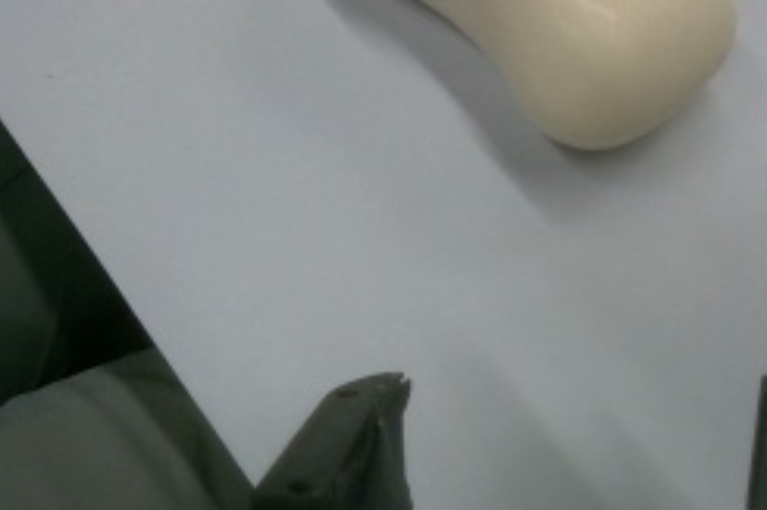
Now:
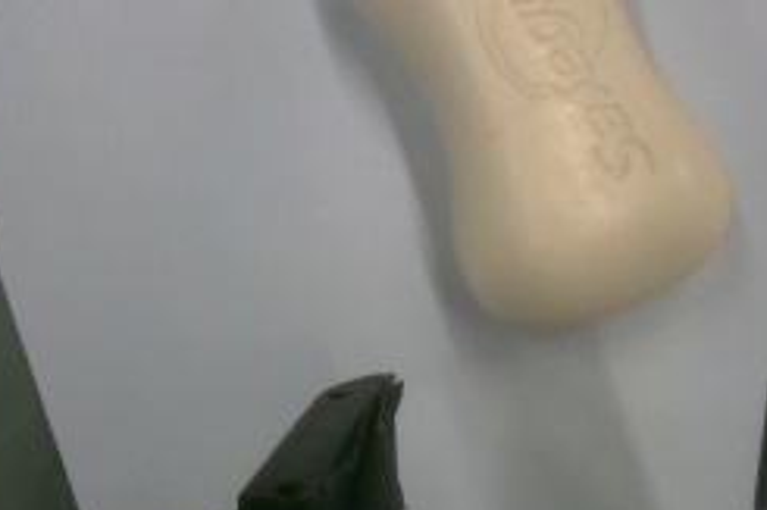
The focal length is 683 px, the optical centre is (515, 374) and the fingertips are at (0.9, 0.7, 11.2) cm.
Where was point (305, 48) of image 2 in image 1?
[325, 28]
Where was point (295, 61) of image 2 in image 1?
[320, 39]
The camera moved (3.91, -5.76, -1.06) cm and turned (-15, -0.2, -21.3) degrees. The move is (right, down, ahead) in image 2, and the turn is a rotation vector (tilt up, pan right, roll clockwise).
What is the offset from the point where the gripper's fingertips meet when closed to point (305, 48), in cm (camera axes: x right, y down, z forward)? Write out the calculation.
Match in image 1: (325, 28)
Lens distortion: small
Without the rotation = (325, 28) rotated by (15, 0.2, 21.3) degrees = (493, -294)
Disparity in y = -294 - 48 = -342 px
Pixels from centre = -294 - 374 = -668 px
Depth = (focal length · move down - pixels from centre · move ahead) / disparity = (683 · (-5.76) - (-668) · (-1.06)) / (-342) = (-3934.08 - 708.08) / (-342) = -4642.16 / (-342) = 13.6 cm
Right of the camera = (x - centre x) · depth / focal length = (305 - 515) · 13.6 / 683 = -4.2 cm
Down from the camera = (y - centre y) · depth / focal length = (48 - 374) · 13.6 / 683 = -6.5 cm
Offset = (right, down, depth) - fingertips = (-4.2, -6.5, 13.6) - (0.9, 0.7, 11.2) = (-5.1, -7.2, 2.4) cm
Would the fingertips close on that exact spot? no
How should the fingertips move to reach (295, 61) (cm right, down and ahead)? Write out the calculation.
Match in image 1: (320, 39)
Lens distortion: small
Without the rotation = (320, 39) rotated by (15, 0.2, 21.3) degrees = (483, -281)
Disparity in y = -281 - 61 = -342 px
Pixels from centre = -281 - 374 = -655 px
Depth = (focal length · move down - pixels from centre · move ahead) / disparity = (683 · (-5.76) - (-655) · (-1.06)) / (-342) = (-3934.08 - 694.3) / (-342) = -4628.38 / (-342) = 13.5 cm
Right of the camera = (x - centre x) · depth / focal length = (295 - 515) · 13.5 / 683 = -4.3 cm
Down from the camera = (y - centre y) · depth / focal length = (61 - 374) · 13.5 / 683 = -6.2 cm
Offset = (right, down, depth) - fingertips = (-4.3, -6.2, 13.5) - (0.9, 0.7, 11.2) = (-5.2, -6.9, 2.3) cm
Would the fingertips close on that exact spot? no
